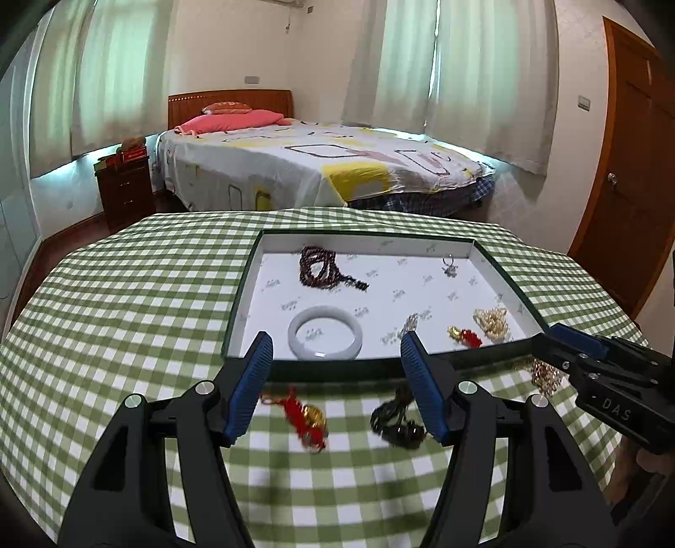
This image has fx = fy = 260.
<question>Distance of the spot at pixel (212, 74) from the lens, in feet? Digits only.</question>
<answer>5.6</answer>
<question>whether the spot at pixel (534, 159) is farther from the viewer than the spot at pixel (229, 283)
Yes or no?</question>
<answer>Yes.</answer>
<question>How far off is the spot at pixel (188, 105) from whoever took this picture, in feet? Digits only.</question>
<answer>5.5</answer>
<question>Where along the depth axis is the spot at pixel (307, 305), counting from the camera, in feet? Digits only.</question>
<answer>0.9</answer>
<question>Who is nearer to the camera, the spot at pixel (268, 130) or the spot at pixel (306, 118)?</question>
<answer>spot at pixel (268, 130)</answer>
